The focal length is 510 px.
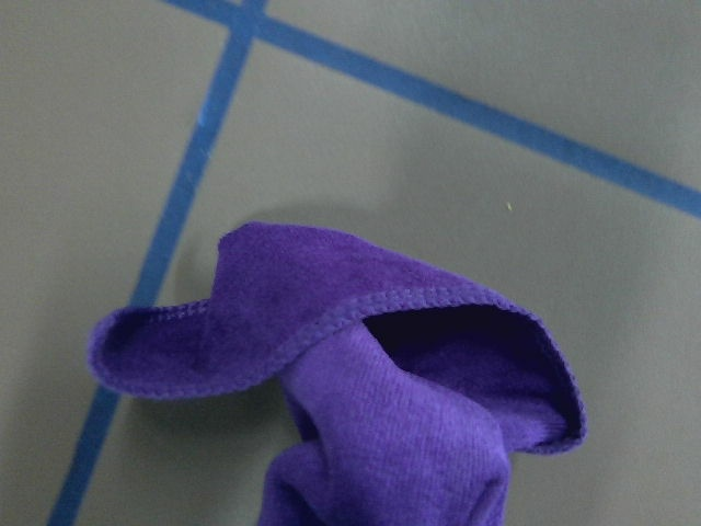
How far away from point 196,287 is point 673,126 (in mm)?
210

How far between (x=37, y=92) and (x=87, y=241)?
64 mm

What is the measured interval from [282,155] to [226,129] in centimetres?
2.5

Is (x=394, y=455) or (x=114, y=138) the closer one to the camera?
(x=394, y=455)

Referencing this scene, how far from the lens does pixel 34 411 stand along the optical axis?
0.675 ft

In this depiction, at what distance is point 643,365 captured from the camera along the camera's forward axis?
213 mm

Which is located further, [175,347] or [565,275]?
[565,275]

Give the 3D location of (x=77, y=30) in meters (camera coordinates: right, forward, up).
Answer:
(-0.111, 0.204, 0.094)

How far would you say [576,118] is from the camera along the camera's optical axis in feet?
0.692

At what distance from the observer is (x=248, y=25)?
0.206 m

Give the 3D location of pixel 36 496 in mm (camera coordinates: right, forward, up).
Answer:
(-129, 206, -96)

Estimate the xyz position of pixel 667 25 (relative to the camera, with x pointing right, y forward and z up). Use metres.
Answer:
(0.132, 0.211, 0.099)

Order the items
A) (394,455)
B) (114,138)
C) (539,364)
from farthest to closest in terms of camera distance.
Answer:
(114,138) > (539,364) > (394,455)

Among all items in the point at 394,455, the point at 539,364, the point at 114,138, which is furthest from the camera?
the point at 114,138

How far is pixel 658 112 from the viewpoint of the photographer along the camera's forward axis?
212 mm

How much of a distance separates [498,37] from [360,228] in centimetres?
9.7

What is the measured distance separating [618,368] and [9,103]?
0.273 meters

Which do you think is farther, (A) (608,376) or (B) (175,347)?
(A) (608,376)

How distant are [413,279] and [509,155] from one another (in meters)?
0.081

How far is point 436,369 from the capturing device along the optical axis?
0.597 feet

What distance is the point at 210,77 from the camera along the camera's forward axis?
206mm

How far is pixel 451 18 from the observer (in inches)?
8.21

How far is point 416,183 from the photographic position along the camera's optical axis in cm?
20.9
